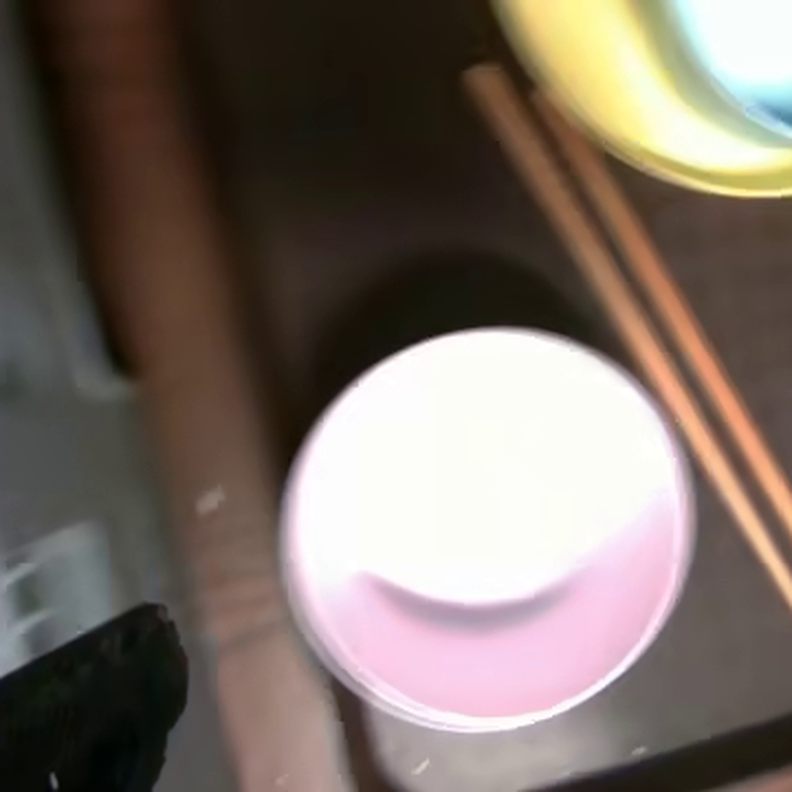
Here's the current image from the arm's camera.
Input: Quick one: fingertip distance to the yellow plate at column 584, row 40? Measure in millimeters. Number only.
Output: 223
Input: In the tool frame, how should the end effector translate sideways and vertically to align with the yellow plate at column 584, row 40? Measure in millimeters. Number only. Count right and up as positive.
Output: (28, 74)
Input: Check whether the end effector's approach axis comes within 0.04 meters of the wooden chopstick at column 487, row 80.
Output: no
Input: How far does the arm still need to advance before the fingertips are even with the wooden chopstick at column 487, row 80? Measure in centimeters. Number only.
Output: 20
